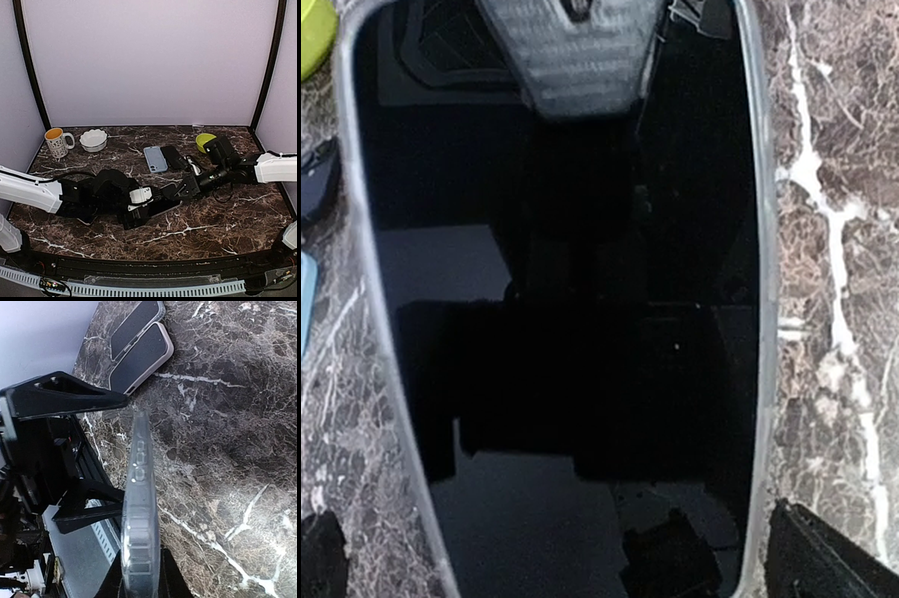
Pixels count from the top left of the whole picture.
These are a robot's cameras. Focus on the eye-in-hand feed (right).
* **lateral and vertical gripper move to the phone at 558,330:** 0 cm left, then 4 cm up
